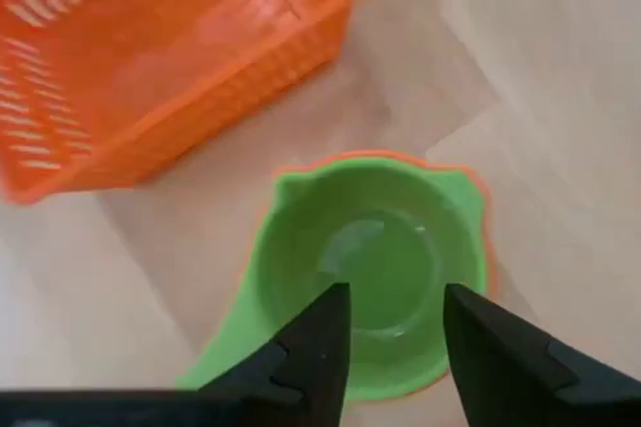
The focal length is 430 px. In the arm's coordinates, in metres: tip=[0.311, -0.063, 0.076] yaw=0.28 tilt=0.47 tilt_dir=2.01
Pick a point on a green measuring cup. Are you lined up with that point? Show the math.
Green measuring cup: pixel (376, 281)
Where the gripper would land: (401, 295)
Offset right in the image ≈ -0.010 m
Offset up in the image ≈ 0.006 m
Image right, in the arm's axes = (cos(yaw), sin(yaw)) = (cos(0.28), sin(0.28)) = (0.961, 0.276)
Image up, in the arm's axes = (-sin(yaw), cos(yaw)) = (-0.276, 0.961)
Move = offset right × image right + offset up × image up = -0.010 × (0.961, 0.276) + 0.006 × (-0.276, 0.961) = (-0.011, 0.003) m
Target = tip + move = (0.311, -0.063) + (-0.011, 0.003) = (0.300, -0.060) m
Distance to move = √((-0.011)² + 0.003²) = 0.011 m
Lined up (within 0.02 m)? 0.011 < 0.02, so yes
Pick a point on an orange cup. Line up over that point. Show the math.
Orange cup: pixel (478, 196)
Where the gripper would land: (401, 295)
Offset right in the image ≈ 0.026 m
Offset up in the image ≈ 0.035 m
Image right, in the arm's axes = (cos(yaw), sin(yaw)) = (cos(0.28), sin(0.28)) = (0.961, 0.276)
Image up, in the arm's axes = (-sin(yaw), cos(yaw)) = (-0.276, 0.961)
Move = offset right × image right + offset up × image up = 0.026 × (0.961, 0.276) + 0.035 × (-0.276, 0.961) = (0.015, 0.041) m
Target = tip + move = (0.311, -0.063) + (0.015, 0.041) = (0.326, -0.022) m
Distance to move = √(0.015² + 0.041²) = 0.044 m
Lined up before moving (within 0.02 m)? 0.044 ≥ 0.02, so no
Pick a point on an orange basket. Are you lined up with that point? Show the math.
Orange basket: pixel (141, 79)
Where the gripper would land: (401, 295)
Offset right in the image ≈ -0.127 m
Offset up in the image ≈ 0.104 m
Image right, in the arm's axes = (cos(yaw), sin(yaw)) = (cos(0.28), sin(0.28)) = (0.961, 0.276)
Image up, in the arm's axes = (-sin(yaw), cos(yaw)) = (-0.276, 0.961)
Move = offset right × image right + offset up × image up = -0.127 × (0.961, 0.276) + 0.104 × (-0.276, 0.961) = (-0.151, 0.065) m
Target = tip + move = (0.311, -0.063) + (-0.151, 0.065) = (0.160, 0.002) m
Distance to move = √((-0.151)² + 0.065²) = 0.164 m
Lined up (within 0.02 m)? 0.164 ≥ 0.02, so no
